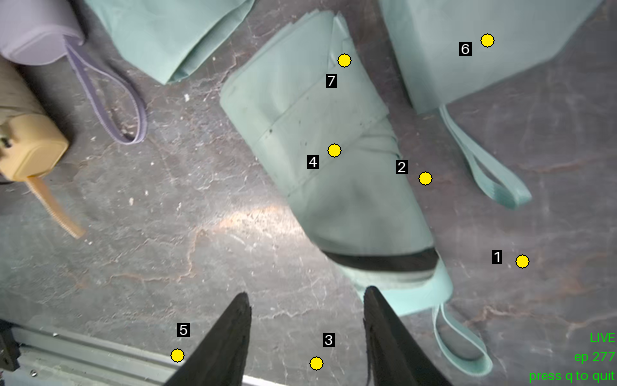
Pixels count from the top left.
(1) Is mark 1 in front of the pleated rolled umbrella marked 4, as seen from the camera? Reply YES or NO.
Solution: NO
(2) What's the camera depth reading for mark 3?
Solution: Looks like 0.186 metres.
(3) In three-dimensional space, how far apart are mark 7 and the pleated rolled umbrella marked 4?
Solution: It comes to 0.036 metres.
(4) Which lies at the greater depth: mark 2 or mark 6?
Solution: Mark 2 is the farther one.
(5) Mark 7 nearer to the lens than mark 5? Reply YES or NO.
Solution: YES
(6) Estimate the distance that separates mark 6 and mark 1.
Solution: I'd say 0.128 metres.
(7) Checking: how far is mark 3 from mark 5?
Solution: It's about 0.147 metres.
